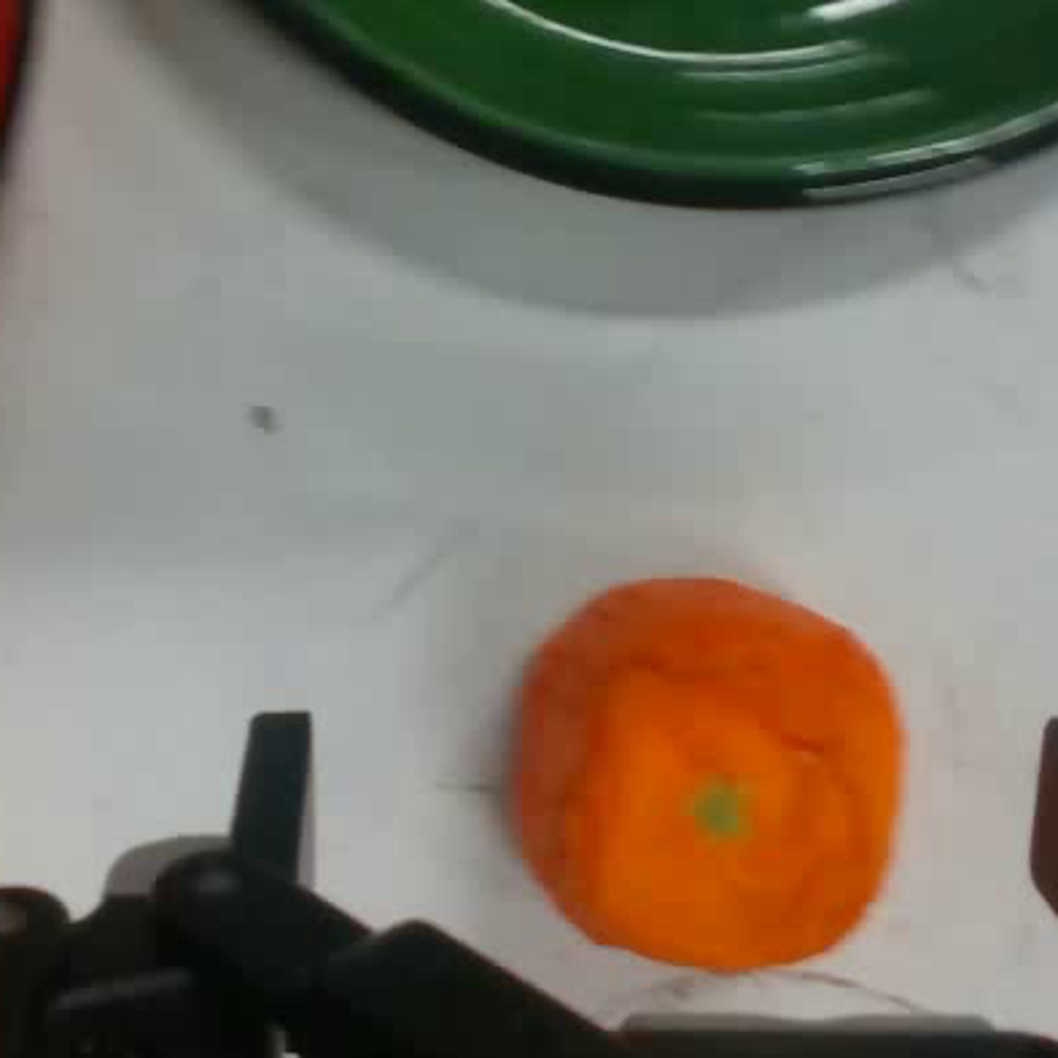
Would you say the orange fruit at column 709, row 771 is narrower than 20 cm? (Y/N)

Y

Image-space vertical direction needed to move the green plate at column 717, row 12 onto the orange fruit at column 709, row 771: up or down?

down

